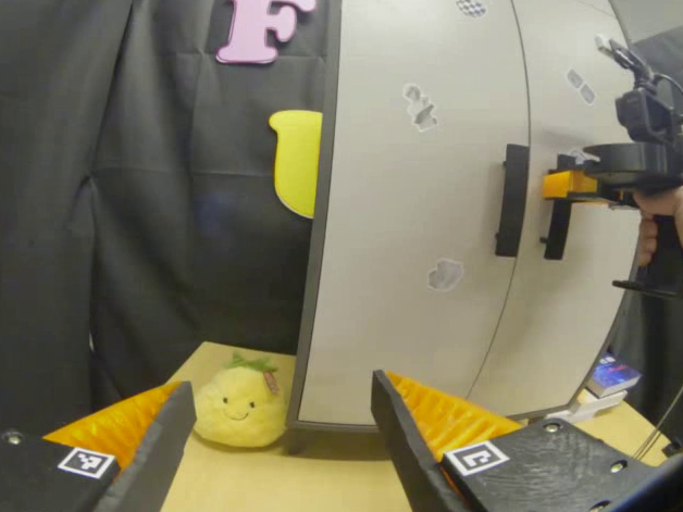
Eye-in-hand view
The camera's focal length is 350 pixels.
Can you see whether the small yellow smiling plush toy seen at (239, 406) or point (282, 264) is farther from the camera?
Point (282, 264) is the farther one.
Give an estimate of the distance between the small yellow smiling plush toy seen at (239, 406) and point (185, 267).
It's about 428 millimetres.
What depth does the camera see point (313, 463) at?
Looks like 513 millimetres.
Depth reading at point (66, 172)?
Its depth is about 620 millimetres.
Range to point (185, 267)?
About 797 millimetres.
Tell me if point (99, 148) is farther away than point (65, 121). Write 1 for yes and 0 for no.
1
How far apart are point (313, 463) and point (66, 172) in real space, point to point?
Looks like 895 millimetres.
